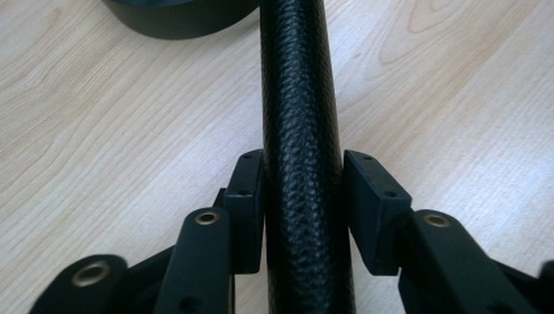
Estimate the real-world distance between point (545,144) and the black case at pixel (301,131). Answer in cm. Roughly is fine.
15 centimetres
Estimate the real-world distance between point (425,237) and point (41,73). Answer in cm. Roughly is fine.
27 centimetres
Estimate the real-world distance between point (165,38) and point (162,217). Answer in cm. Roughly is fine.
13 centimetres
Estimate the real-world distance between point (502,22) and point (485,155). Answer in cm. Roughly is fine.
9 centimetres
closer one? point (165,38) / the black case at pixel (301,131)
The black case at pixel (301,131)
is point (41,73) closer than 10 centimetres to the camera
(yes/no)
No
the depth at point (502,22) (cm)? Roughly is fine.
18 centimetres
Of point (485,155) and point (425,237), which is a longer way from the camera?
Point (485,155)
